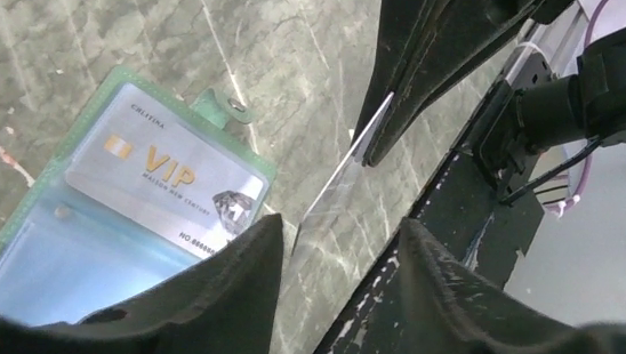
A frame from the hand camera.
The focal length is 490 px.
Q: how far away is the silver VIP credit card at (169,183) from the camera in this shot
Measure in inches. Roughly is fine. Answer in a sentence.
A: It's about 10 inches away.
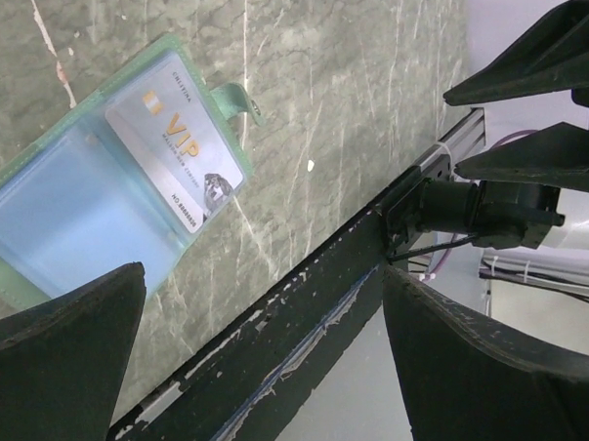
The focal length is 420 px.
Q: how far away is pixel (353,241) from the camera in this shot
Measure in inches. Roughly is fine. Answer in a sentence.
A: It's about 17 inches away.
